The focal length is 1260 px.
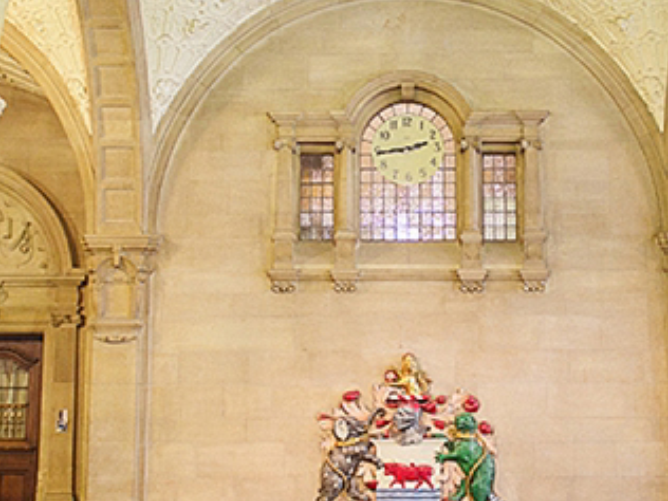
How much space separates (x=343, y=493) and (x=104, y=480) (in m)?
1.99

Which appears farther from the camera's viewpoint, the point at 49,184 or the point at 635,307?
the point at 49,184

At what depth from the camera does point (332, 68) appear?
1130 centimetres

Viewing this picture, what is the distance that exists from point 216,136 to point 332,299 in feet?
5.87

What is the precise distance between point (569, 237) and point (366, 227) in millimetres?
1785

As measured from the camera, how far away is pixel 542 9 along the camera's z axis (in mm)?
11060

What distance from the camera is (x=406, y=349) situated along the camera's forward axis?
1077 centimetres

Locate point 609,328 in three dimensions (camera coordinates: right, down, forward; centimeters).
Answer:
(238, 68, 1073)

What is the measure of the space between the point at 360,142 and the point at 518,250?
1.71 meters

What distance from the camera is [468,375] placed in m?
10.7

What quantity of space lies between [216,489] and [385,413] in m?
1.56

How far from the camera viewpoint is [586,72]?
11.1 m

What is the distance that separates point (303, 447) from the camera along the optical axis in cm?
1071

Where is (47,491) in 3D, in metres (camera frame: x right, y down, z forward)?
(-2.80, 2.37, 12.58)

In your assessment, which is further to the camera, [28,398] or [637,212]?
[28,398]

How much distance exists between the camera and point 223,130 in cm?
1123

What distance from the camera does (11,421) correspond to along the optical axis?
1319 centimetres

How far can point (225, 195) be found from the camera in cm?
1113

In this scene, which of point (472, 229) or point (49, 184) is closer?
point (472, 229)

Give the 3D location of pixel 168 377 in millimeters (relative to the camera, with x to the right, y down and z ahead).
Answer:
(-1414, 1085, 10888)

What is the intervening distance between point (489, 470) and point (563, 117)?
3176 mm
